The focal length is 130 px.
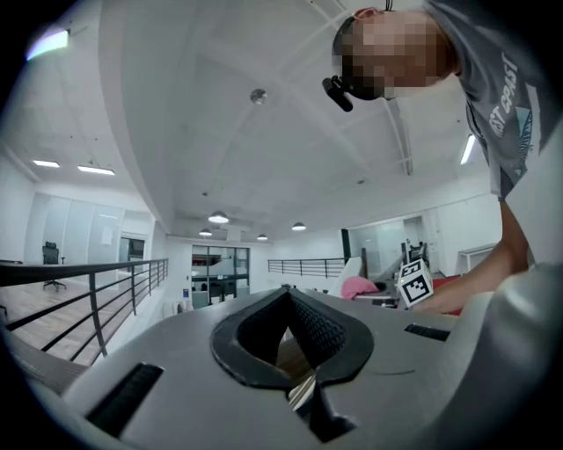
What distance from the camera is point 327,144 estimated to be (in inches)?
106.92

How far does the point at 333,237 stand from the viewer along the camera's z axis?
6168mm

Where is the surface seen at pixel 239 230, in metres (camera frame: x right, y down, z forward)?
(-2.396, 0.418, 6.664)

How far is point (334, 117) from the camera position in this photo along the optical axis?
2072 mm

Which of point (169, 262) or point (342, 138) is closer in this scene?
point (342, 138)

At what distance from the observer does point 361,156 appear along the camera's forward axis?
3.008 metres

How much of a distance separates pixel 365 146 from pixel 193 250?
8990 mm

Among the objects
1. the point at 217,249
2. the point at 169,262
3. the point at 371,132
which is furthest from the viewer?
the point at 217,249

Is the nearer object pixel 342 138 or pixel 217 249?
pixel 342 138

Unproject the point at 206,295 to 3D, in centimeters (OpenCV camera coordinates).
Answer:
(-465.0, 428.4, 650.5)

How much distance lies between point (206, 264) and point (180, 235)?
2248 millimetres

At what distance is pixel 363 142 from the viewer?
2581 mm

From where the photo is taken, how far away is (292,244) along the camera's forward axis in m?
7.859

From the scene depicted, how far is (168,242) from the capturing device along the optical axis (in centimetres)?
563.7

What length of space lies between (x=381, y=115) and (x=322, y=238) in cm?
554.3

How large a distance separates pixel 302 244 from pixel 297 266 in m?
1.285

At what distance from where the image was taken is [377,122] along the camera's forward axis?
2032 mm
